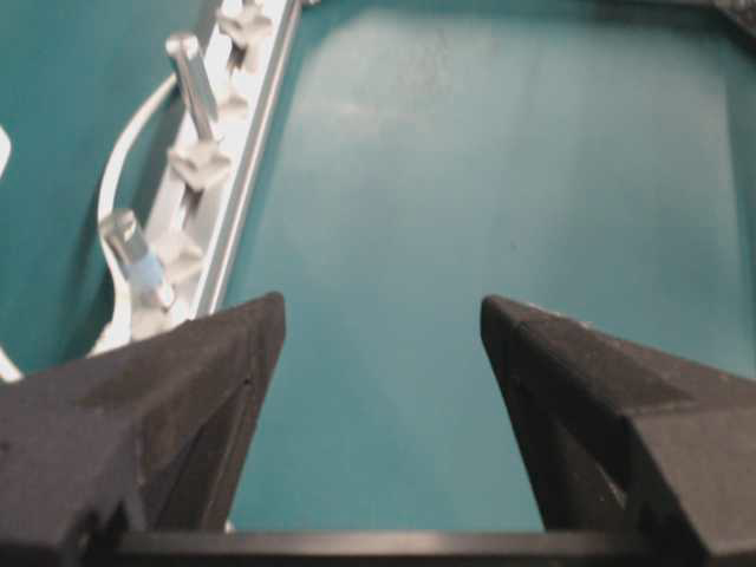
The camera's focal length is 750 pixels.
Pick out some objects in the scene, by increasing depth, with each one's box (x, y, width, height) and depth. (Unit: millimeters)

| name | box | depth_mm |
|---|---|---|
| silver metal cylinder | [99, 209, 76, 100] | 263 |
| white cable | [0, 74, 177, 309] | 268 |
| silver metal cylinder | [165, 32, 54, 109] | 277 |

